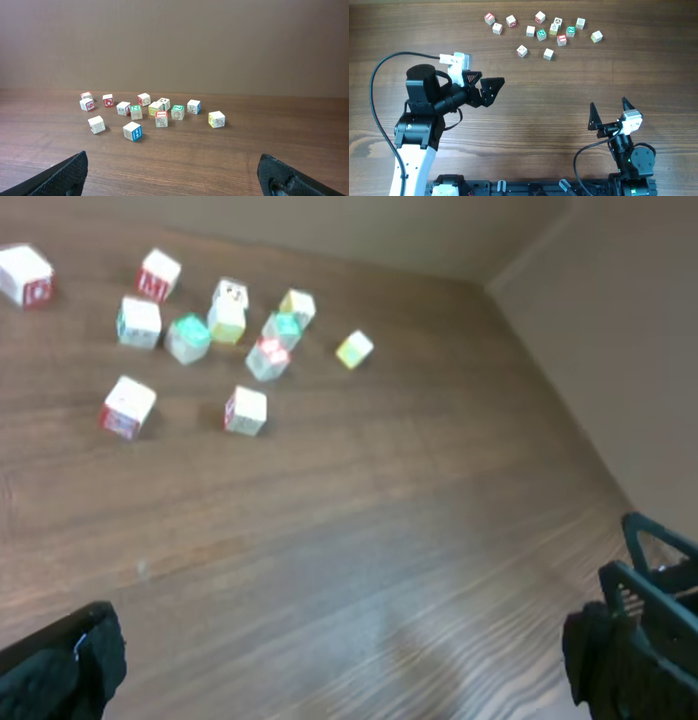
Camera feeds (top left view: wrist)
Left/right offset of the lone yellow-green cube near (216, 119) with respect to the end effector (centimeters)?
10.5 cm right, more or less.
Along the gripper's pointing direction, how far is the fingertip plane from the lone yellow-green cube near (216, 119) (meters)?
Around 0.300 m to go.
